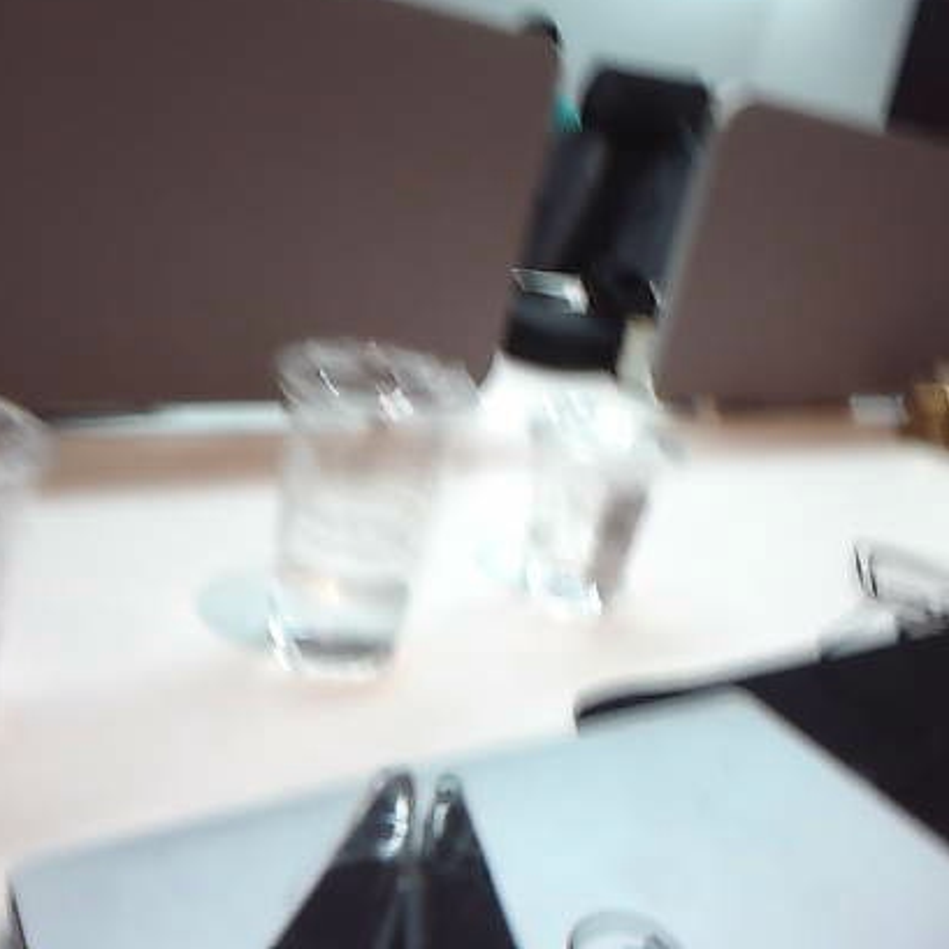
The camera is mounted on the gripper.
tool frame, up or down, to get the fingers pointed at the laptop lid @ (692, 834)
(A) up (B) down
B
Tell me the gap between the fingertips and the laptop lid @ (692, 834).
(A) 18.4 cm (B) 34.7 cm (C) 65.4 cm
B
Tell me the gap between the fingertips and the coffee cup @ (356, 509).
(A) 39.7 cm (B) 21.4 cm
A
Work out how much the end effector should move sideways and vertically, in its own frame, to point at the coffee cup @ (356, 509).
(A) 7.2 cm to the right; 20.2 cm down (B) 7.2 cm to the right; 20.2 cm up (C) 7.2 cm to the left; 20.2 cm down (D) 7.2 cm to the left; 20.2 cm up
C
